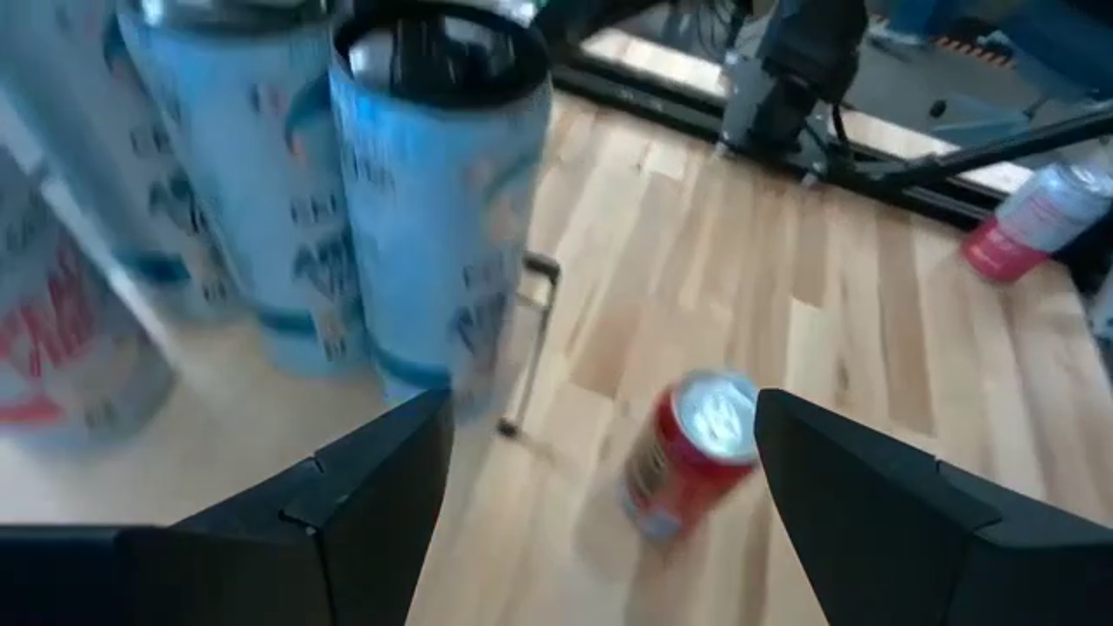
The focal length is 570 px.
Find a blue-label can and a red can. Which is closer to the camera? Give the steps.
Blue-label can: at (442, 150), depth ≈ 12.9 cm
Red can: at (693, 454), depth ≈ 29.2 cm
Compare the depths: 12.9 < 29.2
Answer: blue-label can
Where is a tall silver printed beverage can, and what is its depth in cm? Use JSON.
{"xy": [233, 63], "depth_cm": 13.1}
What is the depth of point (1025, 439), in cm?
48.0
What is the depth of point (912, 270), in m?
0.588
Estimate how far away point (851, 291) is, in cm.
55.5
